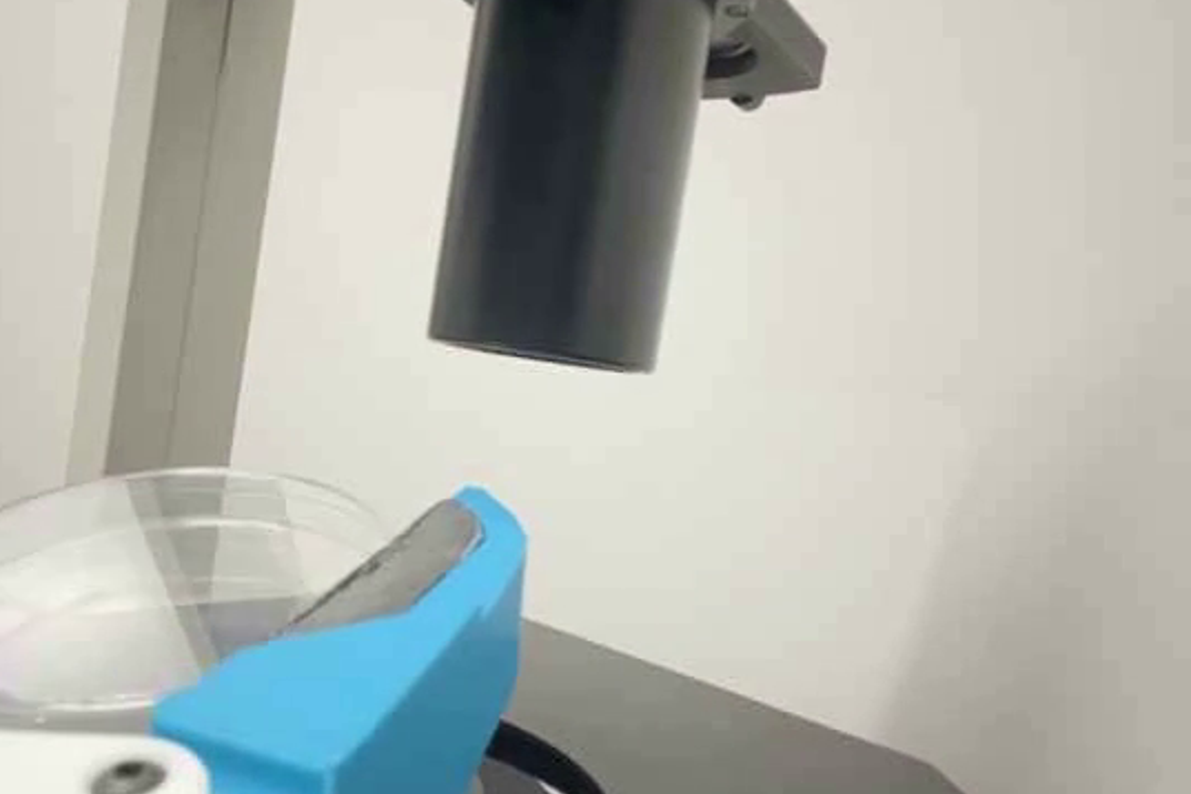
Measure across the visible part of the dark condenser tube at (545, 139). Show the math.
Physical span ≈ 4.1 cm
Edges: (460, 127), (687, 159)
Span in the image = sqrt((687 - 460)^2 + (159 - 127)^2) = 229 px
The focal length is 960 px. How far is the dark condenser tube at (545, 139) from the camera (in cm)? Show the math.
Distance = focal length * physical span / span in the image = 960 * 4.1 / 229 = 17.2 cm
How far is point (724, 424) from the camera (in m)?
0.392
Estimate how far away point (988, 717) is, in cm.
33.6
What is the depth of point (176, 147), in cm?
28.0
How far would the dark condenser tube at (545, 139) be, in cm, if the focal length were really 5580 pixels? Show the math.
Distance = focal length * physical span / span in the image = 5580 * 4.1 / 229 = 99.9 cm
